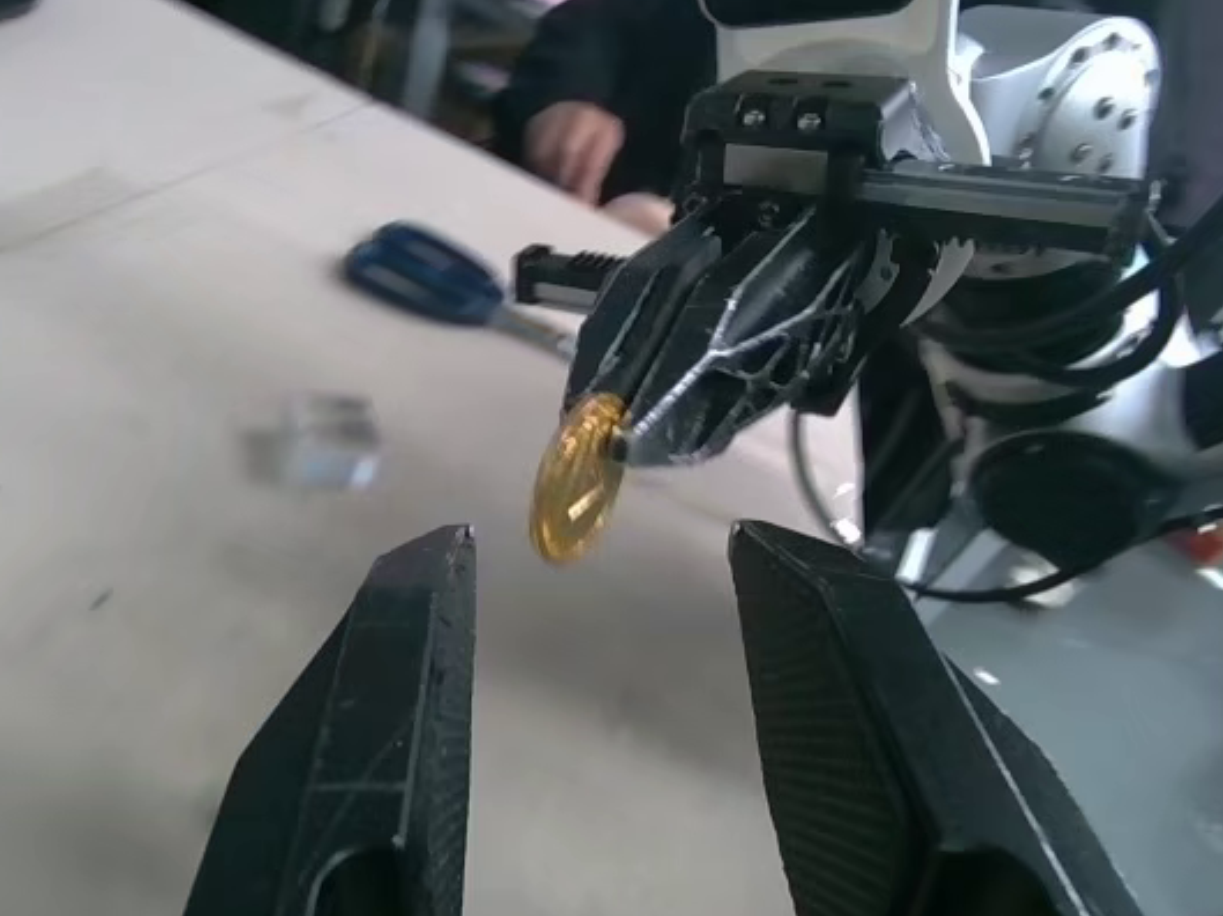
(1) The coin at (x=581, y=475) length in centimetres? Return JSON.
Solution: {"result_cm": 2.4}
